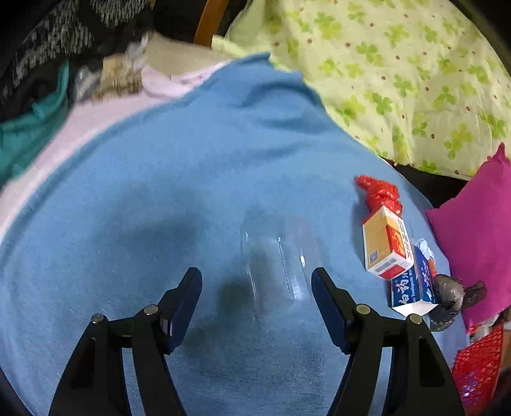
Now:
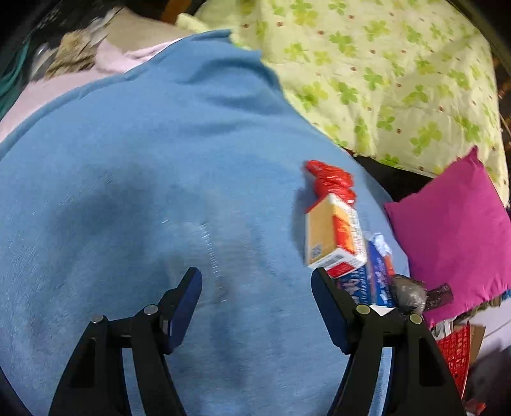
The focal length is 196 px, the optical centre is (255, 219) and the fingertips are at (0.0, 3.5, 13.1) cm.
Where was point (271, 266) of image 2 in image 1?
[337, 272]
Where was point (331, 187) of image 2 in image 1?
[382, 200]
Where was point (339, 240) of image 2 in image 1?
[393, 246]
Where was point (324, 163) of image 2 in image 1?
[372, 178]
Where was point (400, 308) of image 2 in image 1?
[443, 304]
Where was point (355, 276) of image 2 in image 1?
[406, 277]
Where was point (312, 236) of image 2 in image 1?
[369, 244]
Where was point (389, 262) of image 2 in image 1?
[432, 264]
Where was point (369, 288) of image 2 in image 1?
[417, 286]
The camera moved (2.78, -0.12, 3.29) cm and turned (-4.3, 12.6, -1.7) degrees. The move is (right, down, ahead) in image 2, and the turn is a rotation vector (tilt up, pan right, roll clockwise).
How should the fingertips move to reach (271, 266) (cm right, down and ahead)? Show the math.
Match in image 1: (337, 272)
Lens distortion: too large to triangulate
Depth ≈ 17.1 cm
Right of the camera = (x - centre x) * depth / focal length = (271 - 255) * 17.1 / 196 = 1.4 cm
Down from the camera = (y - centre y) * depth / focal length = (266 - 219) * 17.1 / 196 = 4.1 cm
Offset = (right, down, depth) - fingertips = (1.4, 4.1, 17.1) - (0.0, 3.5, 13.1) = (1.4, 0.6, 4.0) cm
Between the fingers? no
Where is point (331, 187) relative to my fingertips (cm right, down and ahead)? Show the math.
Match in image 1: (382, 200)
Lens distortion: too large to triangulate
Depth ≈ 22.7 cm
Right of the camera ≈ 9.5 cm
Down from the camera ≈ -3.9 cm
Offset = (right, down, depth) - fingertips = (9.5, -3.9, 22.7) - (0.0, 3.5, 13.1) = (9.5, -7.4, 9.6) cm
Between the fingers? no
